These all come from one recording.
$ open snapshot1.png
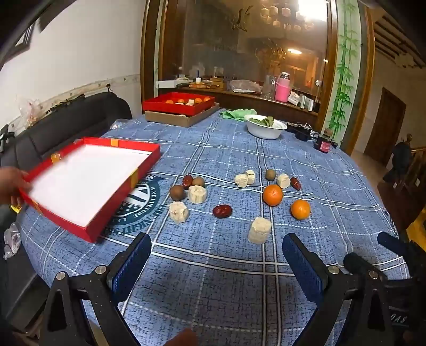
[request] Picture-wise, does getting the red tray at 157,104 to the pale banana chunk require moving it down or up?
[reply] Down
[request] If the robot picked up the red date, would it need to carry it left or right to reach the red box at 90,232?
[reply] Left
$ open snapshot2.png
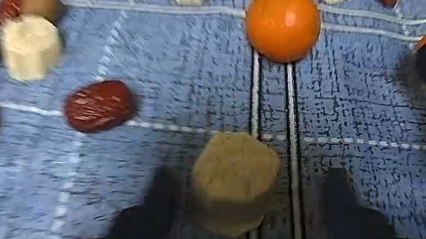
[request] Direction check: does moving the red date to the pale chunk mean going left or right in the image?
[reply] Right
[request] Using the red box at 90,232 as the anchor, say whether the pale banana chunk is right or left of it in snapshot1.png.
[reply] Right
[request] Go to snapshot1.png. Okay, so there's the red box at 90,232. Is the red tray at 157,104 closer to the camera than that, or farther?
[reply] Farther
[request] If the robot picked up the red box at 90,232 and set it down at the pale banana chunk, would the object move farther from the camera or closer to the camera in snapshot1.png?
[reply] Farther
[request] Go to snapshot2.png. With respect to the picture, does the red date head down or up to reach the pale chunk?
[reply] Down
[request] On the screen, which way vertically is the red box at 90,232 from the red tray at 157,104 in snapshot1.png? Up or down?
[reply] Down
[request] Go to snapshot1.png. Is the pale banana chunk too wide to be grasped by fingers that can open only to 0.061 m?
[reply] No
